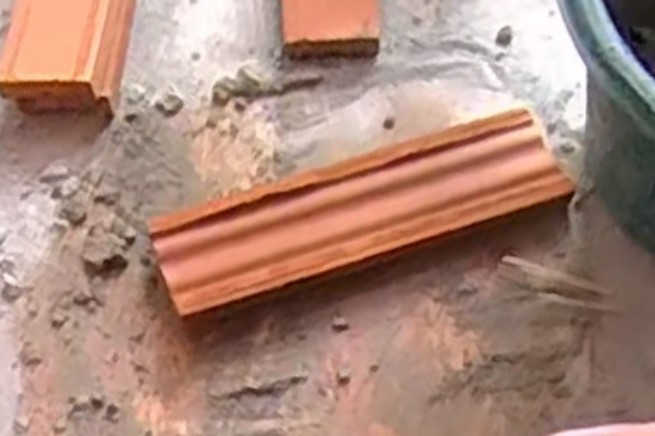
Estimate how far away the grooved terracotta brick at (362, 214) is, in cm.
56.6
